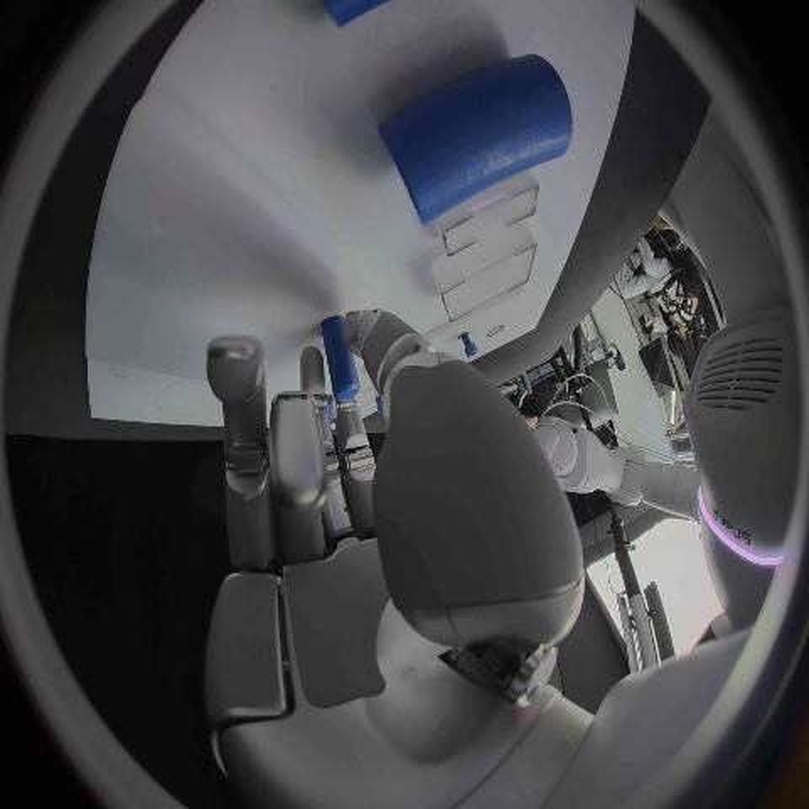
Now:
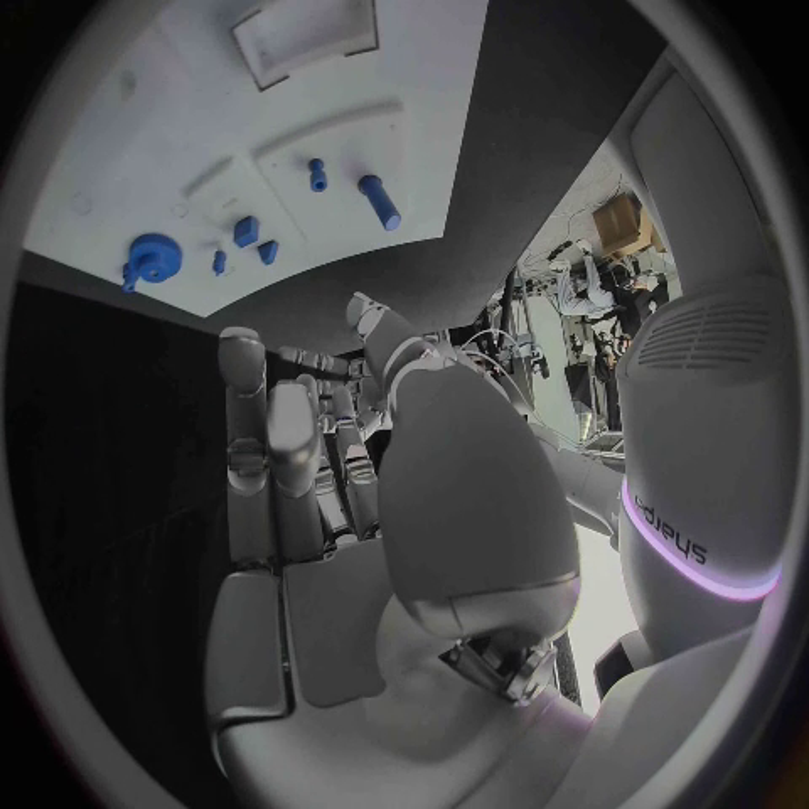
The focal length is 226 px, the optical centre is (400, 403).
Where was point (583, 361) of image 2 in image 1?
[656, 339]
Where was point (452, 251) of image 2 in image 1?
[540, 330]
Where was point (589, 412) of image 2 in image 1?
[671, 390]
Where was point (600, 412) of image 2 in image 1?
[683, 387]
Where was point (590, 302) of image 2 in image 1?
[649, 276]
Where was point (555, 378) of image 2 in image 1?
[631, 366]
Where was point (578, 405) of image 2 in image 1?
[660, 387]
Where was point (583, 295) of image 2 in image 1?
[641, 271]
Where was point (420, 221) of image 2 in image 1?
[522, 329]
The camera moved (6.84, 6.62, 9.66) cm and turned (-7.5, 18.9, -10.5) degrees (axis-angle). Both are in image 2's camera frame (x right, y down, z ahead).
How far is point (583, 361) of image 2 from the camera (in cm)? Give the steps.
In image 1: (656, 339)
Lens distortion: too large to triangulate
Depth ≈ 230.6 cm
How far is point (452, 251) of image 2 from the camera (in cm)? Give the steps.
In image 1: (540, 330)
Lens distortion: too large to triangulate
Depth ≈ 31.1 cm
